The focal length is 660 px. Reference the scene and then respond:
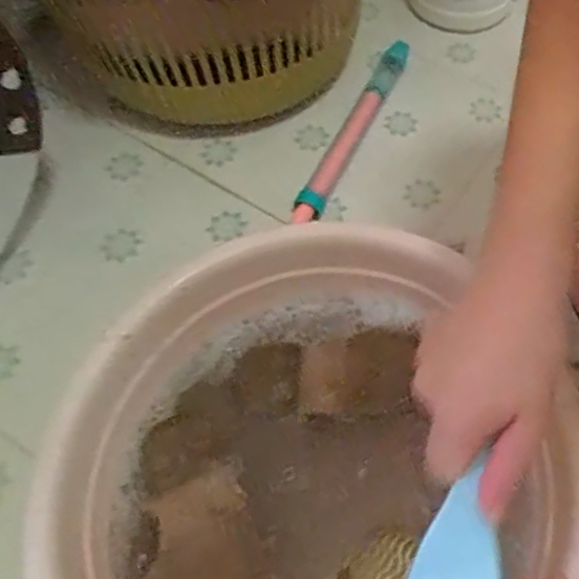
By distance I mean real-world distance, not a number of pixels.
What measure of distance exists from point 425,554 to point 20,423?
16.18 inches

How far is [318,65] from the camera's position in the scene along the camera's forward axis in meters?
0.715

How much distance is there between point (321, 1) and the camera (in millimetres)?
632

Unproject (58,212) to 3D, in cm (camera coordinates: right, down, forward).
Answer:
(-23.3, -8.6, 73.7)

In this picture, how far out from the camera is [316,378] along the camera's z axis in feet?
1.783

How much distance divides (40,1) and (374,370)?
42.4cm

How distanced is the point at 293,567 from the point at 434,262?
0.235 meters

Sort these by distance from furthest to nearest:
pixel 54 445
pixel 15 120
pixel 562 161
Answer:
pixel 15 120
pixel 54 445
pixel 562 161

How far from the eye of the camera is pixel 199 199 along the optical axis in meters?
0.725

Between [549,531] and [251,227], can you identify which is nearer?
[549,531]

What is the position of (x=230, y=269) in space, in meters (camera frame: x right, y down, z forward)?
(-0.043, -0.019, 0.532)

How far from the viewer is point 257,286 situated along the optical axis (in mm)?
553

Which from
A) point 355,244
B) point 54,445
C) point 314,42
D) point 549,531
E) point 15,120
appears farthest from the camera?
point 314,42

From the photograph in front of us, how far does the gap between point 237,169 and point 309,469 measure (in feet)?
1.179

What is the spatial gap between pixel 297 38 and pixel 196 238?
22.9 cm

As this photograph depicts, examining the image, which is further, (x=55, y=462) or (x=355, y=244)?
(x=355, y=244)

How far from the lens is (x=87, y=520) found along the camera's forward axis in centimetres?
47.5

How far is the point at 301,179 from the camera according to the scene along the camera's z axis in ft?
2.413

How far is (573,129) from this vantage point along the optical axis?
0.338 m

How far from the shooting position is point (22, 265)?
2.354ft

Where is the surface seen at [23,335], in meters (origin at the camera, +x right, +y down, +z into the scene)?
(-0.237, 0.035, 0.681)

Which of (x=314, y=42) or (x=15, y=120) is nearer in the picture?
(x=15, y=120)

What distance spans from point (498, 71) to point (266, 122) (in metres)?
0.295
